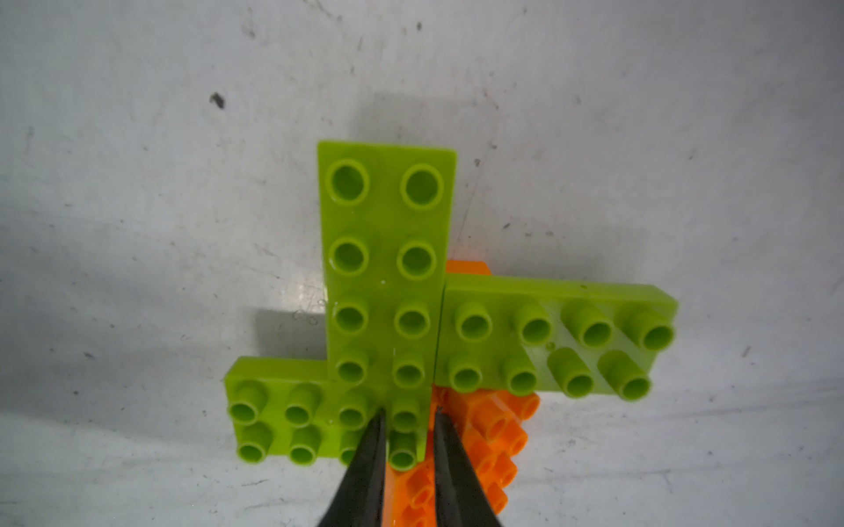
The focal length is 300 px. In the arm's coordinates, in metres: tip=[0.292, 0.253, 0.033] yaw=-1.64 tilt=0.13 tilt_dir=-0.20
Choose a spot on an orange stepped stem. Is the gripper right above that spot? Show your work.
Orange stepped stem: pixel (493, 438)
Where the gripper would land: (415, 432)
Gap right in the picture ≈ 0.026 m
Gap up in the picture ≈ -0.002 m
Picture right, in the arm's axes = (cos(yaw), sin(yaw)) = (cos(-1.64), sin(-1.64)) = (-0.069, -0.998)
Picture up, in the arm's axes = (-sin(yaw), cos(yaw)) = (0.998, -0.069)
Move = gap right × picture right + gap up × picture up = 0.026 × (-0.069, -0.998) + (-0.002) × (0.998, -0.069) = (-0.004, -0.026) m
Goal = tip + move = (0.292, 0.253) + (-0.004, -0.026) = (0.288, 0.227) m
Length of the move = √((-0.004)² + (-0.026)²) = 0.026 m
Lined up (within 0.02 m)? 0.026 ≥ 0.02, so no
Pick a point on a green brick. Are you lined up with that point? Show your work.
Green brick: pixel (292, 410)
Where the gripper would land: (415, 432)
Gap right in the picture ≈ -0.039 m
Gap up in the picture ≈ 0.006 m
Picture right, in the arm's axes = (cos(yaw), sin(yaw)) = (cos(-1.64), sin(-1.64)) = (-0.069, -0.998)
Picture up, in the arm's axes = (-sin(yaw), cos(yaw)) = (0.998, -0.069)
Move = gap right × picture right + gap up × picture up = -0.039 × (-0.069, -0.998) + 0.006 × (0.998, -0.069) = (0.009, 0.039) m
Goal = tip + move = (0.292, 0.253) + (0.009, 0.039) = (0.301, 0.292) m
Length of the move = √(0.009² + 0.039²) = 0.040 m
Lined up (within 0.02 m)? 0.040 ≥ 0.02, so no
